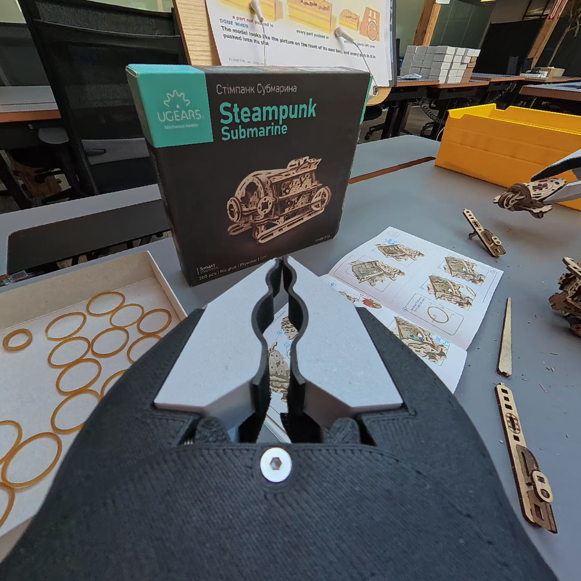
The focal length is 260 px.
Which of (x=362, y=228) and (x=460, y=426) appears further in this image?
(x=362, y=228)

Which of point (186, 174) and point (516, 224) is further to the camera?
point (516, 224)

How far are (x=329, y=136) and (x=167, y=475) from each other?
0.265 m

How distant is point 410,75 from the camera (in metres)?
2.502

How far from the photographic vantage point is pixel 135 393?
6.7 centimetres

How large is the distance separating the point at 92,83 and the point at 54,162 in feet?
2.304

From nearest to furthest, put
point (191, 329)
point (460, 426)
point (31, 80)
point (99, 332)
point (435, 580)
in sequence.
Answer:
point (435, 580) → point (460, 426) → point (191, 329) → point (99, 332) → point (31, 80)

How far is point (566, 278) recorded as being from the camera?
0.258 m

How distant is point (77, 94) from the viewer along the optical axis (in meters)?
0.835

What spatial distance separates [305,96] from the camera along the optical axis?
202mm

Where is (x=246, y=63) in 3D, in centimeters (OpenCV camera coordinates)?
(-5.0, -25.5, 28.4)

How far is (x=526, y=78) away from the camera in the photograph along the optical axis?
3817mm

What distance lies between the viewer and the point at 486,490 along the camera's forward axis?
5.2 cm

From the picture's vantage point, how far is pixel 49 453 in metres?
0.154

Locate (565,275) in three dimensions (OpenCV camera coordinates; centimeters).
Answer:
(26.5, -1.5, 25.9)

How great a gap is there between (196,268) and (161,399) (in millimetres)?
199

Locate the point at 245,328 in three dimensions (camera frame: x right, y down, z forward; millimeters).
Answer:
(-15, 12, 87)

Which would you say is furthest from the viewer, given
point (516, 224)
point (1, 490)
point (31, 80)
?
point (31, 80)

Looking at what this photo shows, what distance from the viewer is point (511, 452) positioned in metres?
0.171

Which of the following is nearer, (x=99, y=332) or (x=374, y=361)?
(x=374, y=361)

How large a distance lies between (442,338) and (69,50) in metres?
1.223

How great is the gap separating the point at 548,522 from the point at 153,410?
19.9 centimetres

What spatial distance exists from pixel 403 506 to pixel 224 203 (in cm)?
22.1
